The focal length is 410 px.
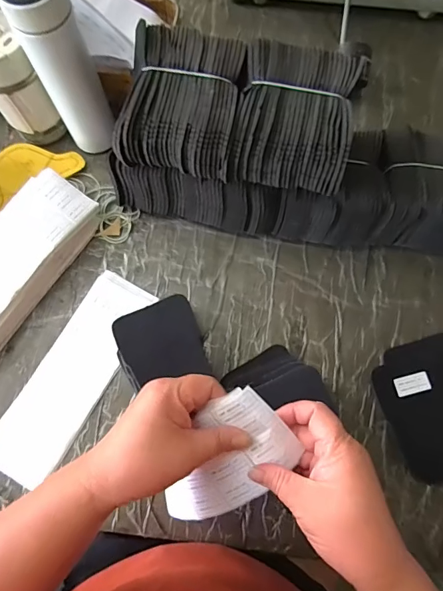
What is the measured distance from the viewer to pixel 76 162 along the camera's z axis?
22.46 inches

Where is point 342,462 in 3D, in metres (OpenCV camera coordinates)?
(0.085, 0.118, 0.287)

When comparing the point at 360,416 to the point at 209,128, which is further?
the point at 360,416

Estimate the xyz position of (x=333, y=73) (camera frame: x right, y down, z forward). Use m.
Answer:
(0.113, -0.224, 0.410)

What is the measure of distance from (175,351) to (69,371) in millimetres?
145

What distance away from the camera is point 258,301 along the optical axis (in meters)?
0.531

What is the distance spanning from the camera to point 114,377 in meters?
0.502

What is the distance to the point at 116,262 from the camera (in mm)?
547

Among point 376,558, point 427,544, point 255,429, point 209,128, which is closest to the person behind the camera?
point 376,558

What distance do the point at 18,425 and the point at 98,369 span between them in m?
0.114

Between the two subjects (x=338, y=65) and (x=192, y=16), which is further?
(x=192, y=16)

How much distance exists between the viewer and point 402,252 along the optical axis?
542 millimetres

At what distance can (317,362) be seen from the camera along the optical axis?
510 millimetres

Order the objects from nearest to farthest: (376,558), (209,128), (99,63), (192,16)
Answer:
(376,558) → (209,128) → (99,63) → (192,16)

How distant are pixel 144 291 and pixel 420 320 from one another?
0.358m

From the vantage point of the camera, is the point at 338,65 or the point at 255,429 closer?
the point at 255,429

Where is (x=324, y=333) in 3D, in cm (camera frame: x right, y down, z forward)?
(13.2, 4.8, 51.9)

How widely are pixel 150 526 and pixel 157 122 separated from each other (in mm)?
439

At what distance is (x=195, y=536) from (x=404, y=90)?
666 mm

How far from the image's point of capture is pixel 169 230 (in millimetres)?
559

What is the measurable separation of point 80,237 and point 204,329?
8.10 inches

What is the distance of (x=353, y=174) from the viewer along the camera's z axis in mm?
460

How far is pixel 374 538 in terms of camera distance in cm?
26.5
